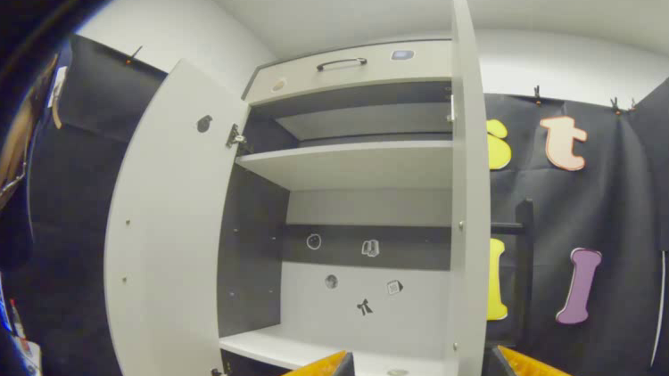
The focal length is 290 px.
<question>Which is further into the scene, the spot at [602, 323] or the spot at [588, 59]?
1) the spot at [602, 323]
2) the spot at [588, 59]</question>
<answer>2</answer>
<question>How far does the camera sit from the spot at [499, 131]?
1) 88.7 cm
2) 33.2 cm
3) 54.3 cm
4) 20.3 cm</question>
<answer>1</answer>
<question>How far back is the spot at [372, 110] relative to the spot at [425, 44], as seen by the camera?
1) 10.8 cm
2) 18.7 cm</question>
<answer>1</answer>
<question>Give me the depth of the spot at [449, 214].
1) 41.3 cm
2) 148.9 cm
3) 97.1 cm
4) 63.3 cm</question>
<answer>4</answer>
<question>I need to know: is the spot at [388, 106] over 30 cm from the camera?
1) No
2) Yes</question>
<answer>2</answer>
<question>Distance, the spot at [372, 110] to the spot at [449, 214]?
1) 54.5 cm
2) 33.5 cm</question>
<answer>2</answer>
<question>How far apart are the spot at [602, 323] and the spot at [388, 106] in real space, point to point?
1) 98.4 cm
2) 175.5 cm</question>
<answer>1</answer>
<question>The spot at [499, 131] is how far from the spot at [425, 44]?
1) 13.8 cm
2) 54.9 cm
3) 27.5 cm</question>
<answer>2</answer>
